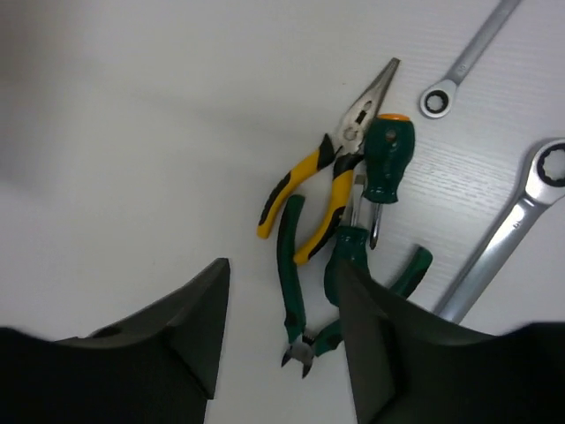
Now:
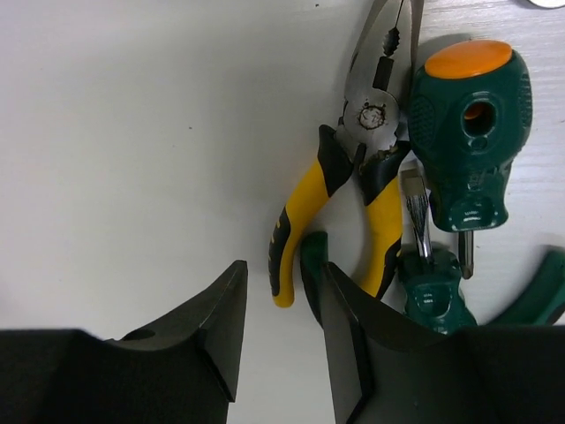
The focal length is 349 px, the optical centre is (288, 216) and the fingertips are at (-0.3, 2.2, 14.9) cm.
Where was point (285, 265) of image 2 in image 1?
[276, 205]
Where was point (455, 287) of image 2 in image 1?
[364, 238]
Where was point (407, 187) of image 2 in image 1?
[356, 181]
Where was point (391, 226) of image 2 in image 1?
[342, 195]
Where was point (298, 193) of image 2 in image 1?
[301, 164]
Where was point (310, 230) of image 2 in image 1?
[297, 190]
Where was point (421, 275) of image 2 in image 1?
[348, 227]
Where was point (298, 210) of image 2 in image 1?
[297, 173]
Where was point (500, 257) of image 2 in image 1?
[392, 245]
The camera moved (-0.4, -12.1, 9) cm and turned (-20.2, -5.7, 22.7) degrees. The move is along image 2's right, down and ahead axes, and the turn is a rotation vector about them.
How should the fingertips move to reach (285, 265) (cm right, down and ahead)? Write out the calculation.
Same point in image 1: (276, 205)
Lens distortion: small
Corrected for the turn = (276, 205) rotated by (20.2, 5.7, -22.7) degrees = (281, 77)
Parallax in y = 77 - 265 = -188 px
Pixels from centre = 77 - 216 = -139 px
Depth = (focal length * move down - pixels from centre * move ahead) / parallax = (349 * (-12.1) - (-139) * 9) / (-188) = (-4222.9 - (-1251)) / (-188) = -2971.9 / (-188) = 15.8 cm
Right of the camera = (x - centre x) * depth / focal length = (285 - 288) * 15.8 / 349 = -0.1 cm
Down from the camera = (y - centre y) * depth / focal length = (265 - 216) * 15.8 / 349 = 2.2 cm
From the fingertips = (right, down, depth) - fingertips = (-0.1, 2.2, 15.8) - (-0.3, 2.2, 14.9) = (0.2, 0.0, 0.9) cm
Would the fingertips close on that exact spot? maybe
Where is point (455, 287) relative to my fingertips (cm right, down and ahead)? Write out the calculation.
Same point in image 1: (364, 238)
Lens distortion: small
Corrected for the turn = (364, 238) rotated by (20.2, 5.7, -22.7) degrees = (383, 72)
Parallax in y = 72 - 287 = -215 px
Pixels from centre = 72 - 216 = -144 px
Depth = (focal length * move down - pixels from centre * move ahead) / parallax = (349 * (-12.1) - (-144) * 9) / (-215) = (-4222.9 - (-1296)) / (-215) = -2926.9 / (-215) = 13.6 cm
Right of the camera = (x - centre x) * depth / focal length = (455 - 288) * 13.6 / 349 = 6.5 cm
Down from the camera = (y - centre y) * depth / focal length = (287 - 216) * 13.6 / 349 = 2.8 cm
From the fingertips = (right, down, depth) - fingertips = (6.5, 2.8, 13.6) - (-0.3, 2.2, 14.9) = (6.8, 0.6, -1.3) cm
Would the fingertips close on that exact spot? no
